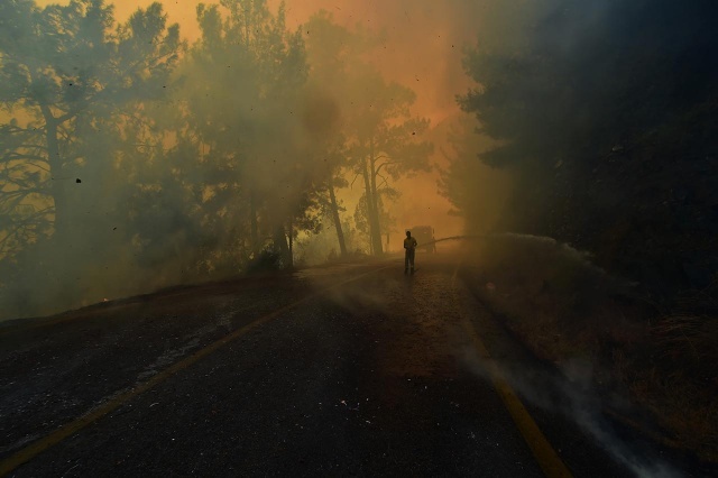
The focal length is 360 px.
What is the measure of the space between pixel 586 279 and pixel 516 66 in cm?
1065

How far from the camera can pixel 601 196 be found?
889 cm

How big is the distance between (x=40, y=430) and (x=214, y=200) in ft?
48.7

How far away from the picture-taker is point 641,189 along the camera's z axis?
7508 millimetres

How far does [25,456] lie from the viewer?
2.65m

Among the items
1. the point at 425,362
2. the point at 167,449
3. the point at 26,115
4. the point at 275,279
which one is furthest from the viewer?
the point at 26,115

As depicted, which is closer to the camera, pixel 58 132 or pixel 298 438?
pixel 298 438

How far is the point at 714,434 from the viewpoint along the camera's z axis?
284 cm

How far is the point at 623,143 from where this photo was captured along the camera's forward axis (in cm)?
954

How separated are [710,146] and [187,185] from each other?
57.2ft

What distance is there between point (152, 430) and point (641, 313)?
19.5ft

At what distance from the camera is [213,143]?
634 inches

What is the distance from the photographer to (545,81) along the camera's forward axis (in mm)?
13758

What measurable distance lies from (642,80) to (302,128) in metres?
13.1

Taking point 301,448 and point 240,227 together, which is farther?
point 240,227

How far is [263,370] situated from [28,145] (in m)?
14.9

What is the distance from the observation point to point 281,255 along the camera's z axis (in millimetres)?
15875

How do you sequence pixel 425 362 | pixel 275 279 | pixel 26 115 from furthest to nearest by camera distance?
pixel 26 115 → pixel 275 279 → pixel 425 362

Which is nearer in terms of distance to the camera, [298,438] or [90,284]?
[298,438]

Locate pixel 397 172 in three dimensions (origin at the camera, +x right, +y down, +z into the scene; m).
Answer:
(2.95, -5.09, 27.55)

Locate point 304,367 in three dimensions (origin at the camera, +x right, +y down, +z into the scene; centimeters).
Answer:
(-65, 154, 432)

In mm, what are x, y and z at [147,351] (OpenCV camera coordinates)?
(-2806, 1496, 4793)

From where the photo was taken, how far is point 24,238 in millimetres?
13445
